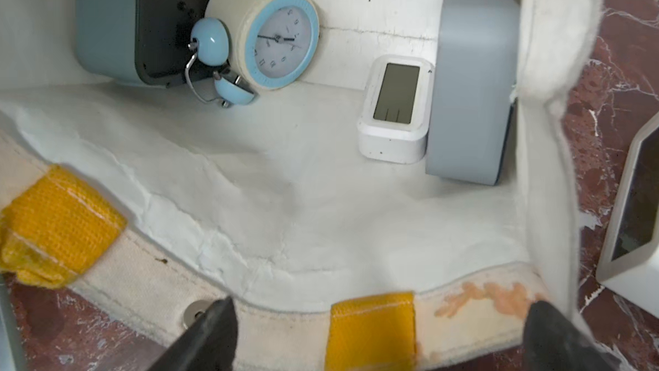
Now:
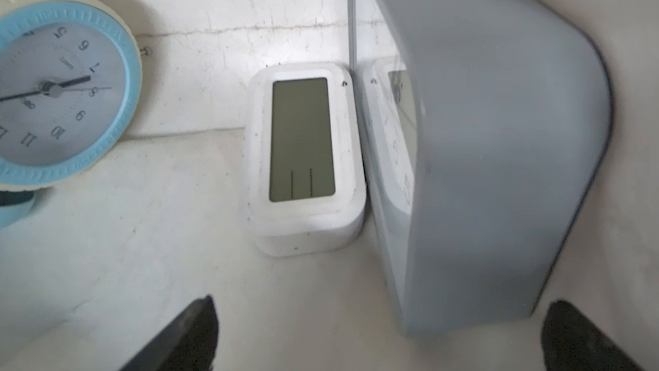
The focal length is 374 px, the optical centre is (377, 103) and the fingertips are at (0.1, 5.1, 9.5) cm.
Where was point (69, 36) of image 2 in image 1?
[292, 15]
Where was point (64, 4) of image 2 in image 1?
out of view
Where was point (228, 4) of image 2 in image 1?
[371, 16]
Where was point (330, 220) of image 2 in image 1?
[404, 135]
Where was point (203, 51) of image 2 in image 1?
[350, 42]
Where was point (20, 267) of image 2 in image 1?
[242, 125]
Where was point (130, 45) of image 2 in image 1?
[316, 27]
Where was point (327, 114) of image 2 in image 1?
[415, 85]
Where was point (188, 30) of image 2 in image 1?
[345, 27]
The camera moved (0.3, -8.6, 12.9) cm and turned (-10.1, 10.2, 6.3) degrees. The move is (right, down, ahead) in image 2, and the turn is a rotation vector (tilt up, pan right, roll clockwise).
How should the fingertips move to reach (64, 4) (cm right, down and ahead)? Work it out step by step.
Same point in image 1: out of view, so can't triangulate
Estimated depth ≈ 16.6 cm
Right of the camera ≈ -13.9 cm
Down from the camera ≈ -4.1 cm
From the fingertips = (right, down, depth) − fingertips = (-13.9, -4.1, 16.6) − (0.1, 5.1, 9.5) = (-14.0, -9.2, 7.1) cm
Between the fingers? no
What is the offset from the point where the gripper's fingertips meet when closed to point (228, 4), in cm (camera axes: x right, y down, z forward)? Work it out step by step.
Same point in image 1: (371, 16)
Lens distortion: small
Corrected for the turn = (371, 16) rotated by (10.1, -10.2, -6.3) degrees = (287, -55)
Disparity in x = 287 − 228 = 59 px
Pixels from centre = 287 − 377 = -90 px
Depth = (focal length × move right − pixels from centre × move ahead) / disparity = (374 × 0.3 − (-90) × 12.9) / 59 = (112.2 − (-1161)) / 59 = 1273.2 / 59 = 21.6 cm
Right of the camera ≈ -8.6 cm
Down from the camera ≈ -5.3 cm
From the fingertips = (right, down, depth) − fingertips = (-8.6, -5.3, 21.6) − (0.1, 5.1, 9.5) = (-8.7, -10.4, 12.1) cm
Between the fingers? no
